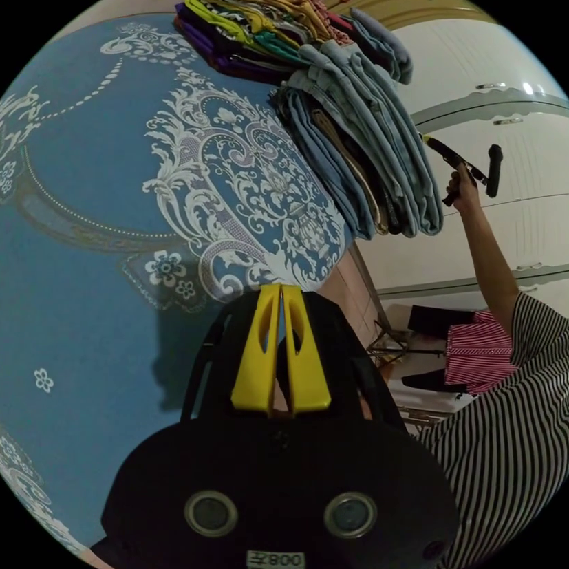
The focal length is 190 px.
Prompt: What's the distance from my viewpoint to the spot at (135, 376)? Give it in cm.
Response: Roughly 21.4 cm

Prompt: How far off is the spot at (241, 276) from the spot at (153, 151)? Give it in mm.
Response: Roughly 302 mm

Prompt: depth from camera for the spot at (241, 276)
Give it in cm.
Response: Roughly 35.8 cm

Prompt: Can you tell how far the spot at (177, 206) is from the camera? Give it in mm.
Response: Roughly 293 mm

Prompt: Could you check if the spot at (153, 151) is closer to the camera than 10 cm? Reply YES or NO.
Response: NO

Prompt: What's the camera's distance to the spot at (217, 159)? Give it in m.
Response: Roughly 0.355 m

